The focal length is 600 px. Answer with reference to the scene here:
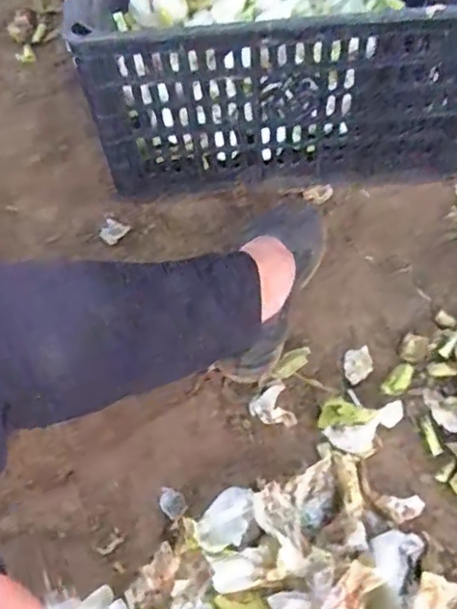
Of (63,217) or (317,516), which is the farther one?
(63,217)

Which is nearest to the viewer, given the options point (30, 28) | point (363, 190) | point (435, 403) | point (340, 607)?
point (340, 607)

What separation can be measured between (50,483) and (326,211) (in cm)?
43.3

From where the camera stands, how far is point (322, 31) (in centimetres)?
57.3

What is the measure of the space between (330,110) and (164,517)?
46.1cm

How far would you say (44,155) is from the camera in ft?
2.596

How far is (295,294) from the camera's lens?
66.2 centimetres

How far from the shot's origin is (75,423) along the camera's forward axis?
2.046ft

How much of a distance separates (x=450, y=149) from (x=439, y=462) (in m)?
0.356

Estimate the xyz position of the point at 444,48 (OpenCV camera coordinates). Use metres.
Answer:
(0.215, -0.254, 0.589)

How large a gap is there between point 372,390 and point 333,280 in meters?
0.132

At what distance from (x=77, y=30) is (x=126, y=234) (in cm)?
23.5

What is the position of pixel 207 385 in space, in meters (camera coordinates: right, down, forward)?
(-0.021, 0.086, 0.633)

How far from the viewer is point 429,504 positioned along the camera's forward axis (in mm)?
569

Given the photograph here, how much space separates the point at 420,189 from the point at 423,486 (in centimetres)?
35.9

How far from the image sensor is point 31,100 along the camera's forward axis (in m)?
0.861

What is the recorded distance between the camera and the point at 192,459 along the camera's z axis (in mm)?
610

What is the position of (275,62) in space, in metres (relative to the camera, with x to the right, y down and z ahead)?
(0.047, -0.242, 0.600)

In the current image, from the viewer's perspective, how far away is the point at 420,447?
59.3 centimetres

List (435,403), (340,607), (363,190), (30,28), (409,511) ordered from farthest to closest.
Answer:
(30,28) > (363,190) > (435,403) > (409,511) > (340,607)

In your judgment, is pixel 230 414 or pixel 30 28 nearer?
pixel 230 414

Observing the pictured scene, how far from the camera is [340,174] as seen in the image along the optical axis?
73.3 cm
